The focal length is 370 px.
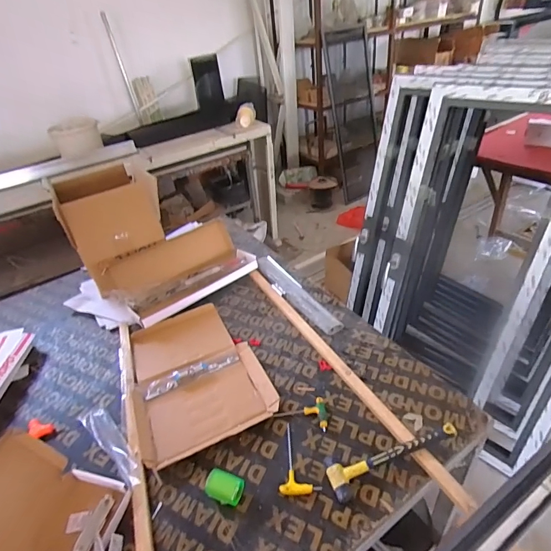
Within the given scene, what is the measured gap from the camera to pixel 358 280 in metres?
1.85

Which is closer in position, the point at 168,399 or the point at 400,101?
the point at 168,399

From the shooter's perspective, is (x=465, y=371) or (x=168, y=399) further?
(x=465, y=371)

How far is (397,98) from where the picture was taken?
1.48 meters

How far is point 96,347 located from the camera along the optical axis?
3.577ft

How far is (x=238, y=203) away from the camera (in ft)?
8.46

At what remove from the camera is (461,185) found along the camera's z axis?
71.13 inches

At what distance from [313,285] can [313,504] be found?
0.63 meters

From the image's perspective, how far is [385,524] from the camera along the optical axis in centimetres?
65.3

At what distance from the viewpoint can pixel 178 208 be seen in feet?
7.82

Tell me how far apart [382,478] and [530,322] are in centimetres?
111.1

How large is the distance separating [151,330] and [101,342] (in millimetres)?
162

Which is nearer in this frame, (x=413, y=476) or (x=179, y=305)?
(x=413, y=476)

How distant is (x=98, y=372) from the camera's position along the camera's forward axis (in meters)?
1.01

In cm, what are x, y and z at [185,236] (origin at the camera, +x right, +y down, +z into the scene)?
(-30.5, -13.3, 126.7)

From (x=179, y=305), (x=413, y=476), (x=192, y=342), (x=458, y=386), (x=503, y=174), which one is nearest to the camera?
(x=413, y=476)

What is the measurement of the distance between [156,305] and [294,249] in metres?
1.76

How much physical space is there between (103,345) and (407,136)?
1432 millimetres

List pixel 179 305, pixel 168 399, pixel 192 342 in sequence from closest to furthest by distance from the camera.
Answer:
pixel 168 399
pixel 192 342
pixel 179 305

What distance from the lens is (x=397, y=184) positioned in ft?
5.61

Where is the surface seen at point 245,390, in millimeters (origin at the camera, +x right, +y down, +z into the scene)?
(-71, 270, 873)

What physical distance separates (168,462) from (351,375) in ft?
1.44

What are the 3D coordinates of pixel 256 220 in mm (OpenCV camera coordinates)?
(-139, -396, 2694)
